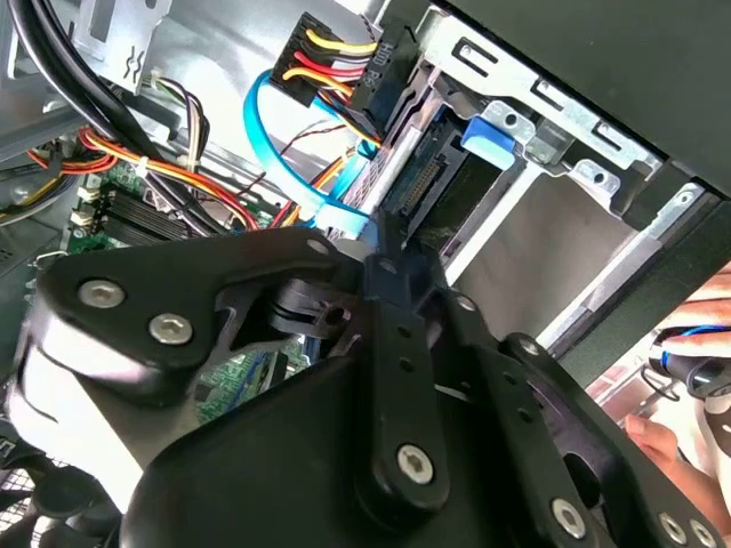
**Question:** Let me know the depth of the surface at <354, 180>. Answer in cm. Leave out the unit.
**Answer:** 22.8

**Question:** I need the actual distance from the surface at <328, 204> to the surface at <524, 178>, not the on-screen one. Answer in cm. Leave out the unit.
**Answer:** 6.6

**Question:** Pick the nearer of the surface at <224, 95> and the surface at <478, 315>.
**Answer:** surface at <478, 315>

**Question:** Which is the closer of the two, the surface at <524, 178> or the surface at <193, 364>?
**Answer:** surface at <193, 364>

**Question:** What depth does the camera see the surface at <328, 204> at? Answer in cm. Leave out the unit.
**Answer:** 14.3

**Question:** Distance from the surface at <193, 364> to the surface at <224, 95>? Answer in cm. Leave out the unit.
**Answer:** 26.2

